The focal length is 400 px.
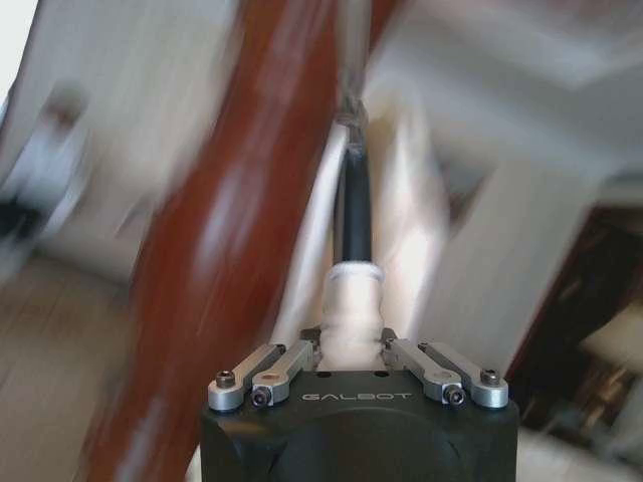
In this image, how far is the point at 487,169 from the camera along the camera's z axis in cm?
299.9

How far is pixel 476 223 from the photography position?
3.086m

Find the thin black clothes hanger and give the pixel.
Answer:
(354, 215)

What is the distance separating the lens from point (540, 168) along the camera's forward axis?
3.047 m

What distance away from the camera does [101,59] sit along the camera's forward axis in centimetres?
261.4

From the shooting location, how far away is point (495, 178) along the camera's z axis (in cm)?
301.4

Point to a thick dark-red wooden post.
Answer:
[232, 231]

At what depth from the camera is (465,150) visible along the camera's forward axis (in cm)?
297.6

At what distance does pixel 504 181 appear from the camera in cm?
301.9
